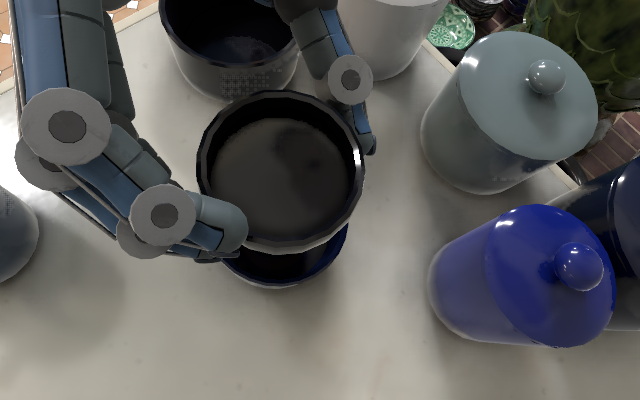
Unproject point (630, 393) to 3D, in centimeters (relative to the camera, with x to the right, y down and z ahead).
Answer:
(27.6, 17.2, 35.6)

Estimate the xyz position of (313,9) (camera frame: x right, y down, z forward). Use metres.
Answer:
(-0.004, -0.107, 0.224)

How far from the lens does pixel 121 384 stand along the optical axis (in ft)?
0.986

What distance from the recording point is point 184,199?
15.7 cm

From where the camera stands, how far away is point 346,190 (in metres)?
0.228

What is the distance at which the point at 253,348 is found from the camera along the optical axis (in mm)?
322

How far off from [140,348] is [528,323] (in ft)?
0.915

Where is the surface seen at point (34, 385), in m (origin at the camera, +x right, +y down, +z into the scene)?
(-0.209, 0.136, 0.292)

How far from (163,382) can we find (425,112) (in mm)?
340

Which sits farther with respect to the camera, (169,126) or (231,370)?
(169,126)

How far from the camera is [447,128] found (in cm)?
34.8

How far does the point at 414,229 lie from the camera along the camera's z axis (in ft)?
1.230

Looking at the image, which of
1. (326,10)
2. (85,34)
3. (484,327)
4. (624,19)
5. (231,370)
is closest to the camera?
(85,34)

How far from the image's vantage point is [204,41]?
1.299ft

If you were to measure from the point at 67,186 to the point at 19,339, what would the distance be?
213 millimetres

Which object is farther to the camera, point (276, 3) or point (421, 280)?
point (421, 280)

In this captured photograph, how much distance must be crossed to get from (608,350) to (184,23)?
0.504 m

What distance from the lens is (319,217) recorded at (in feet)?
0.723

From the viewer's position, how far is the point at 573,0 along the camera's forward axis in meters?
0.690

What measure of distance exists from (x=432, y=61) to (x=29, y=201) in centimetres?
41.1

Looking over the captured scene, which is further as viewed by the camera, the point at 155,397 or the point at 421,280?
the point at 421,280

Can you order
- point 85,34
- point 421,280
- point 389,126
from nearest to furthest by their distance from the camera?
1. point 85,34
2. point 421,280
3. point 389,126

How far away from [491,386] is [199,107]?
1.186ft
